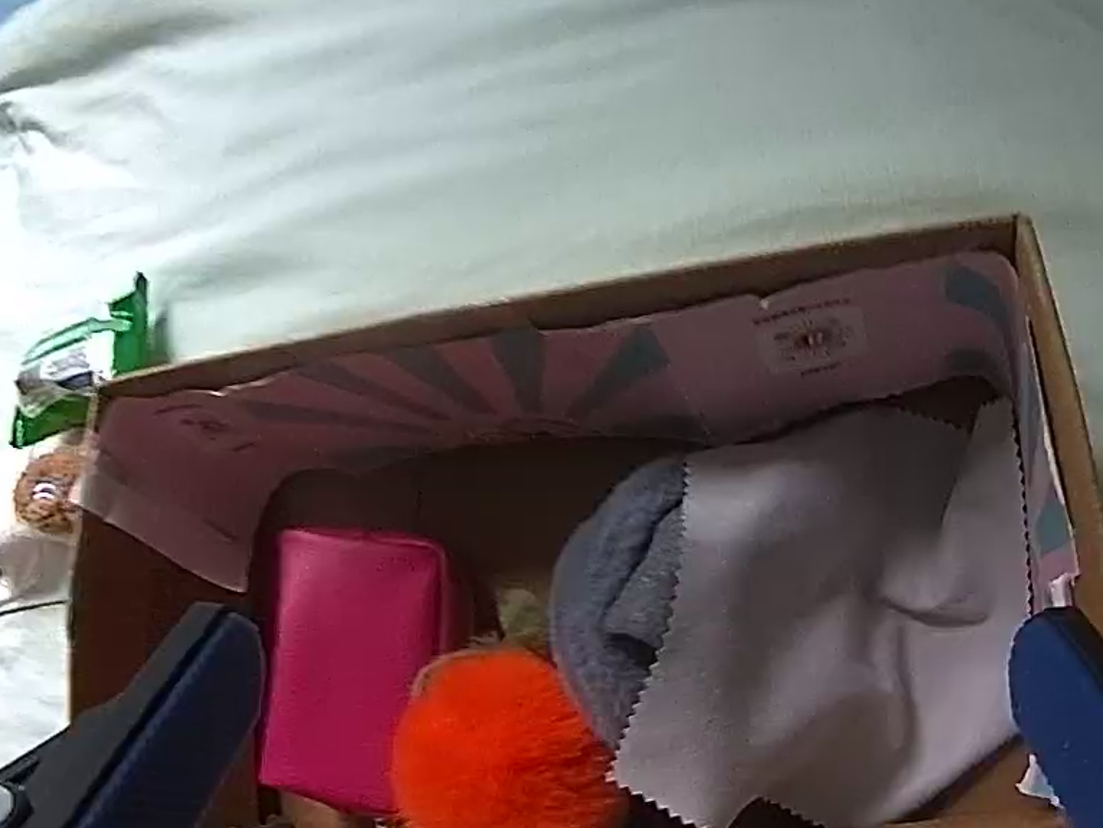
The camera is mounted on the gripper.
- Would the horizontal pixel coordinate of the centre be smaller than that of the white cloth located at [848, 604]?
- Yes
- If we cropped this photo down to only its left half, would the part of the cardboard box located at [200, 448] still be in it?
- Yes
